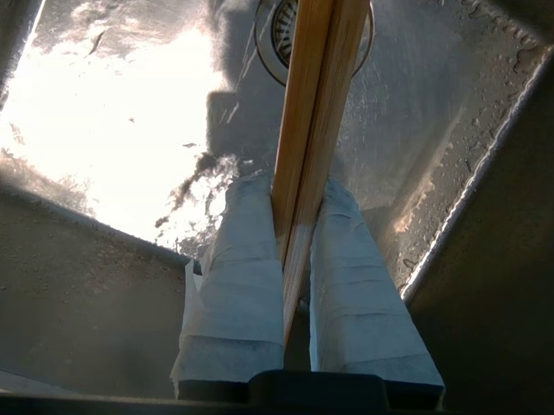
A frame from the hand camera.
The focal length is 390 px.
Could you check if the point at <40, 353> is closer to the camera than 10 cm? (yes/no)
no
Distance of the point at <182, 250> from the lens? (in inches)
about 16.2 in
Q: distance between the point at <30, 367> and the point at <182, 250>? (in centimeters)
about 21.1 cm
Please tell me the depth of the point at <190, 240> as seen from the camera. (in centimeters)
about 41.3 cm
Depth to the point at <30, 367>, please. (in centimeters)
about 20.9 cm
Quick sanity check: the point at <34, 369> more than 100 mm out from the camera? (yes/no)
yes
